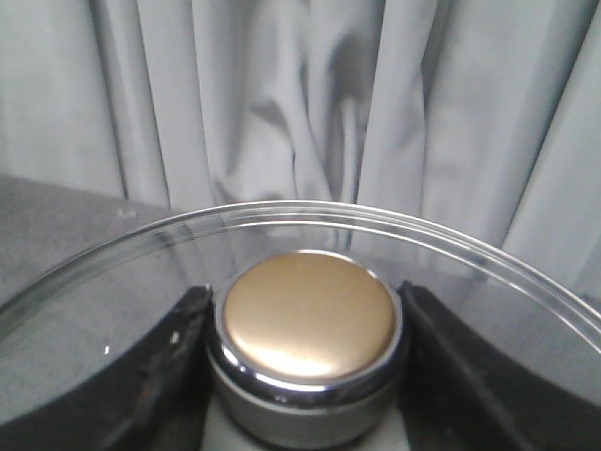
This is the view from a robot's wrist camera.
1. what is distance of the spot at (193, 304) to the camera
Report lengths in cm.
10.1
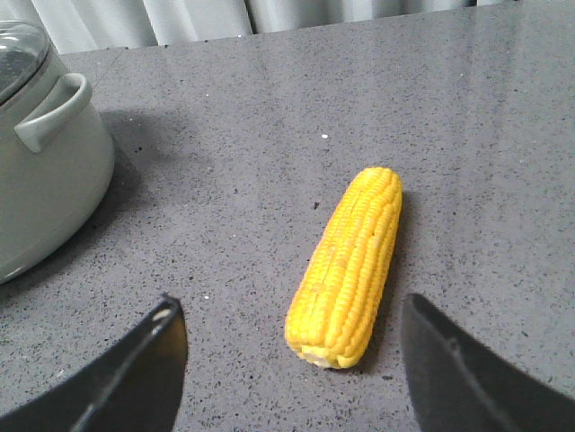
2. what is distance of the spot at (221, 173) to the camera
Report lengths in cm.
43.2
